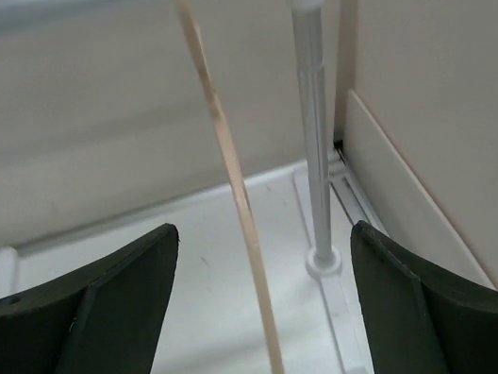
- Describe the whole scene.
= Two dark gripper fingers reach in from the bottom corners over a white surface bordered by pale walls. A thin tan strip runs down the middle at a slant, and a light grey post with a round base stands to its right. The image is somewhat blurry.
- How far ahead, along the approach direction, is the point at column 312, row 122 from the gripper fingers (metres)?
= 0.163
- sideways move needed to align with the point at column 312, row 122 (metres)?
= 0.037 to the right
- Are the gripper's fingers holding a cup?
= No, there is no cup between the fingers.
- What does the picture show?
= A robot gripper's two dark fingers are seen over a pale surface, with a thin tan stick and a whitish-grey upright post in view.
